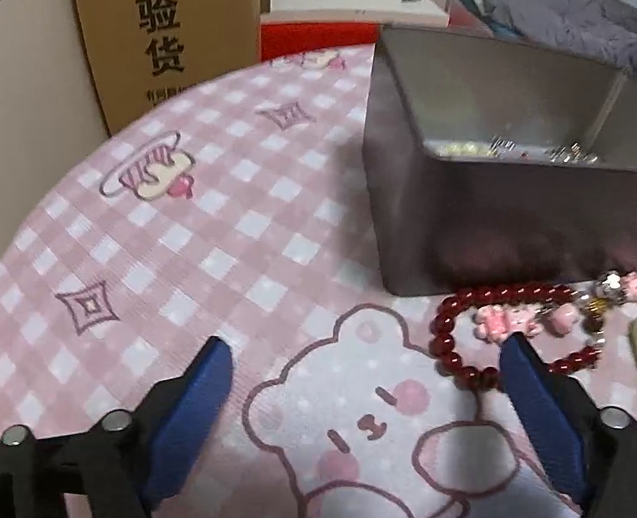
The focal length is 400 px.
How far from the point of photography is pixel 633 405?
11.4cm

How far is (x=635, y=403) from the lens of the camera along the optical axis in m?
0.114

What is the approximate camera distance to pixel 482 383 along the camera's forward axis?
12.4 cm

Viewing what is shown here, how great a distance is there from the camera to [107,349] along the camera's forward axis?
13.1 cm

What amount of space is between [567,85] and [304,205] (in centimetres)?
15.2

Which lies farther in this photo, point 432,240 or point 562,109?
point 562,109

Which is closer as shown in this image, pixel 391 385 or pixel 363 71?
pixel 391 385

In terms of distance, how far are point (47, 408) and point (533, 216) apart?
183 millimetres

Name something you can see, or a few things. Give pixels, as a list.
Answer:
- dark red bead bracelet (467,326)

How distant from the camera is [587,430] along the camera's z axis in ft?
0.204

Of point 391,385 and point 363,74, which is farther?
point 363,74

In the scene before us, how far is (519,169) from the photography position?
96mm

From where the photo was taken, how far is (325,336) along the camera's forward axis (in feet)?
0.452

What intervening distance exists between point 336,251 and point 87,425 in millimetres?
118

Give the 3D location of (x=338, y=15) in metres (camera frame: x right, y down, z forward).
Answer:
(0.048, -0.813, 1.157)

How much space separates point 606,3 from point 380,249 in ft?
5.474

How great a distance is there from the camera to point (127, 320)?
13.9 cm

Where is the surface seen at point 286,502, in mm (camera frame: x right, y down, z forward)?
(-12, 74, 104)
